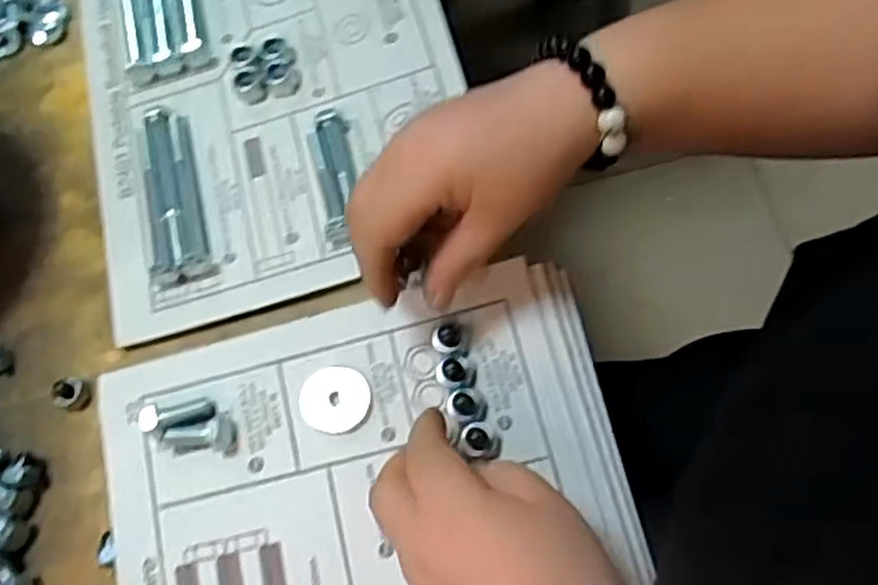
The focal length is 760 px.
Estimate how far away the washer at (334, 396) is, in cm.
36.1
